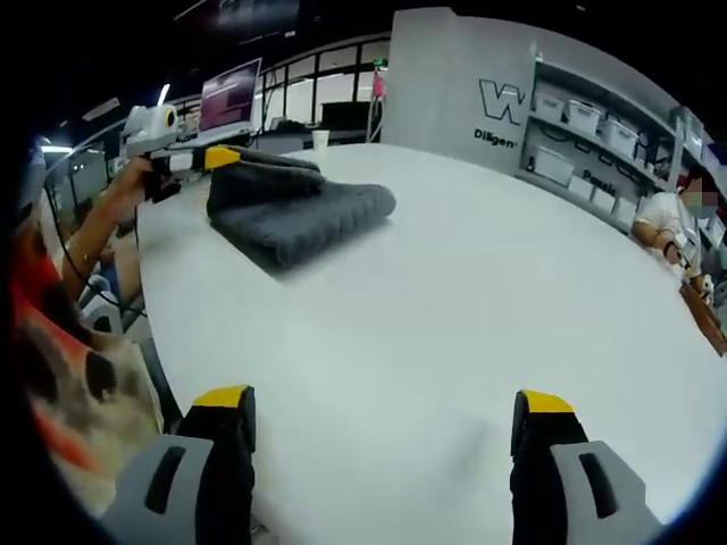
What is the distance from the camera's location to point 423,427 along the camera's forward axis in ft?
0.390

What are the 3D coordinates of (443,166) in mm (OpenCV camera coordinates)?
(244, -416, 764)

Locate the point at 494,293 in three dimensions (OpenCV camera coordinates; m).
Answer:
(0.119, 0.011, 0.220)

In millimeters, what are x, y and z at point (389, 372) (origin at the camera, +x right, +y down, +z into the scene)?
(9, 58, 148)

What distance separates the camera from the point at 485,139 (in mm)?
2102

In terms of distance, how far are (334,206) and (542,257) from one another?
30.3 centimetres

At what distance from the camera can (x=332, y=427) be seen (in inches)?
4.56

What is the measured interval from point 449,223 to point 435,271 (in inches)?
5.53

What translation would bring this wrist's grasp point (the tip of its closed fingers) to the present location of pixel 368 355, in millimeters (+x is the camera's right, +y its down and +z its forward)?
(-16, -6, 30)

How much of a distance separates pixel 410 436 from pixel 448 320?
0.329 ft

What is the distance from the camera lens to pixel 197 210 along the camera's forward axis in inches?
13.82

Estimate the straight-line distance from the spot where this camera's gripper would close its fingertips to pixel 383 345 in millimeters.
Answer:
39

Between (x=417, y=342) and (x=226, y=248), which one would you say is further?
(x=226, y=248)

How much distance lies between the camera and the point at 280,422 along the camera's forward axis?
0.113 m

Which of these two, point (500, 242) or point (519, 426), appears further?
point (500, 242)

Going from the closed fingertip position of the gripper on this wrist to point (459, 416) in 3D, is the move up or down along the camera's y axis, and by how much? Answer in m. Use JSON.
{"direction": "down", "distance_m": 0.026}

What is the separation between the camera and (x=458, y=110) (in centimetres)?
206.7

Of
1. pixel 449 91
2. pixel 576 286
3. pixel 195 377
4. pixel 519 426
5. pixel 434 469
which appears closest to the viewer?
pixel 519 426

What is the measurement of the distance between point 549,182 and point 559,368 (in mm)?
2206

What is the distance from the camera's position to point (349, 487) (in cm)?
8.8

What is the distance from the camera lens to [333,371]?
0.145m

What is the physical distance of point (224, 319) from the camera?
0.168 metres

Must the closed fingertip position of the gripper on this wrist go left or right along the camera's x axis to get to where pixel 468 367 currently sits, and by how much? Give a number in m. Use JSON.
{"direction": "right", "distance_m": 0.054}

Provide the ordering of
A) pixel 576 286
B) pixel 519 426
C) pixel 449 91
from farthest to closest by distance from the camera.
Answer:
1. pixel 449 91
2. pixel 576 286
3. pixel 519 426

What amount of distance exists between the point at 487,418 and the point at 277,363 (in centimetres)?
14.1

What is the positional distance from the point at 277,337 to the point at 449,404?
0.412 feet
